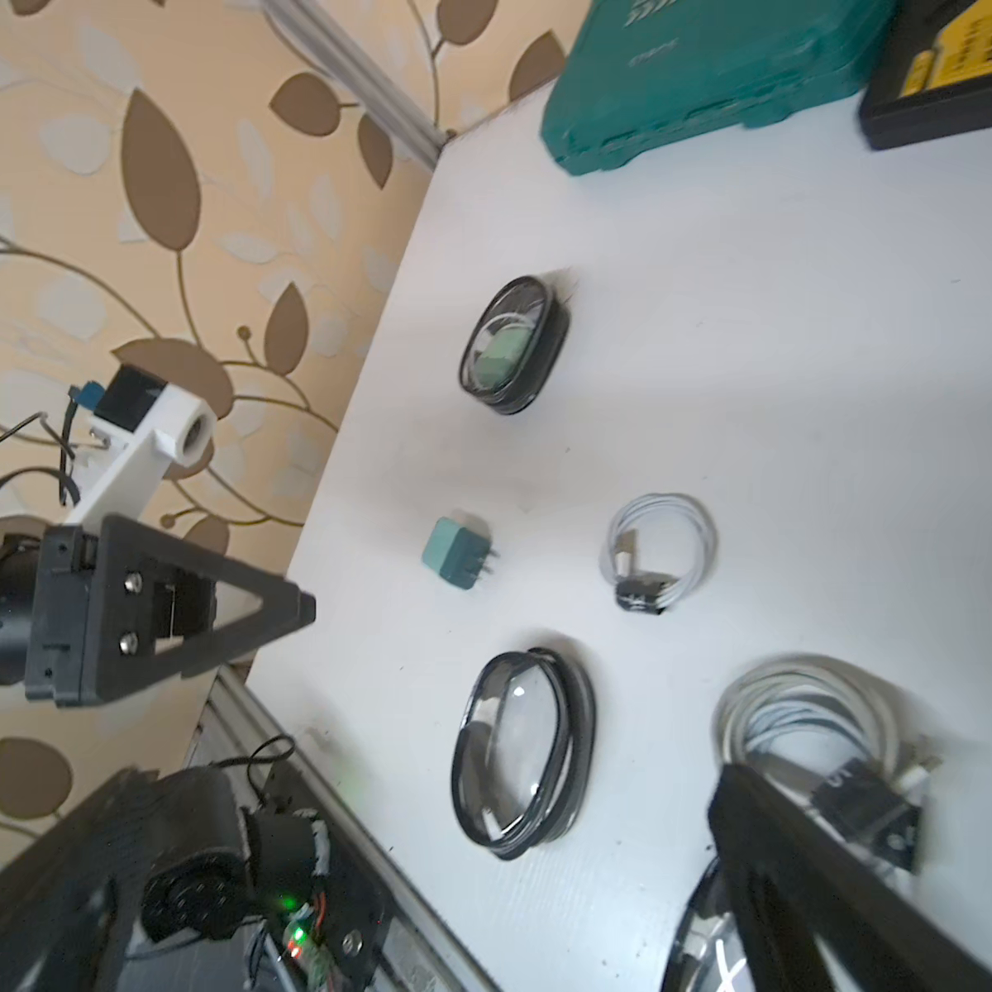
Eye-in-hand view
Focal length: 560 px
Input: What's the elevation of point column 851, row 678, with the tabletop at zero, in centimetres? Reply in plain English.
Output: Its height is 0.0 cm.
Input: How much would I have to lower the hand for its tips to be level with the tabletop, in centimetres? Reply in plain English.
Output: I'd estimate 23.3 cm.
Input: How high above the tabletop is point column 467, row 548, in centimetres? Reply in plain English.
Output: Its height is 1.5 cm.
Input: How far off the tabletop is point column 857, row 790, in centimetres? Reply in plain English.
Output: It's 3.5 cm up.
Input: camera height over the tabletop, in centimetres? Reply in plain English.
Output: It's 30.6 cm up.
